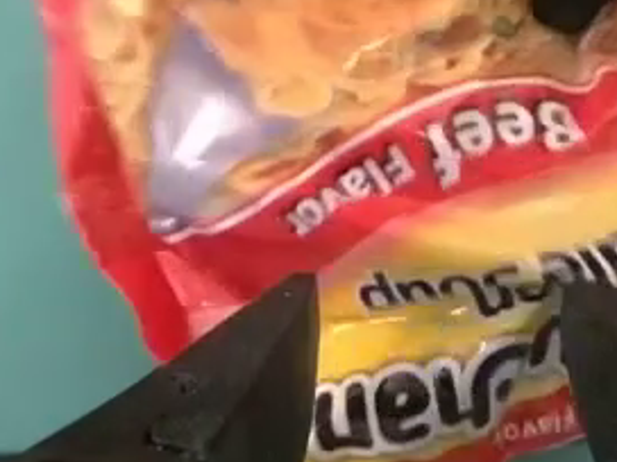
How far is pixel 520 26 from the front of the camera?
0.374 feet

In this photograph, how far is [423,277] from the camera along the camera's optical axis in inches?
4.28

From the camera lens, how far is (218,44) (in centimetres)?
11.2

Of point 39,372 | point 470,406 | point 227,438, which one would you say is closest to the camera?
point 227,438

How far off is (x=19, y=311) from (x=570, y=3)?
12.0cm

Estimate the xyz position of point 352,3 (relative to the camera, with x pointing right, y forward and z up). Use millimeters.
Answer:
(7, 112, 35)

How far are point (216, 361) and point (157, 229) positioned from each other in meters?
0.039

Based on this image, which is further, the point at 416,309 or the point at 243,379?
the point at 416,309

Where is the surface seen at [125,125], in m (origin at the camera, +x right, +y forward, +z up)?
(-0.027, 0.114, 0.016)

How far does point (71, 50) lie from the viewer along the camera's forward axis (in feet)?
0.380

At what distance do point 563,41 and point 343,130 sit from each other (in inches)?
1.55

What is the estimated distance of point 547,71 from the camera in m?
0.113

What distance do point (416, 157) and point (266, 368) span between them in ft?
0.151

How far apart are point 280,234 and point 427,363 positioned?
0.029 metres

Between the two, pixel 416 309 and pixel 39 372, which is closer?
pixel 416 309

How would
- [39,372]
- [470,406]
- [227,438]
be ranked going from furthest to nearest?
[39,372], [470,406], [227,438]

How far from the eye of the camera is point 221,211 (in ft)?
0.364

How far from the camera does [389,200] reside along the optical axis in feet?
0.360

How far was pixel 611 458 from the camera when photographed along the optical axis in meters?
0.089

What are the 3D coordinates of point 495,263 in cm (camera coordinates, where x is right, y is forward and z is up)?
(2.8, 10.7, -0.5)

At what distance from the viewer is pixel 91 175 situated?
11.6 cm

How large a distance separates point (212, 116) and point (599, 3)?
2.52 inches

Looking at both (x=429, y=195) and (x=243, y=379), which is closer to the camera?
(x=243, y=379)
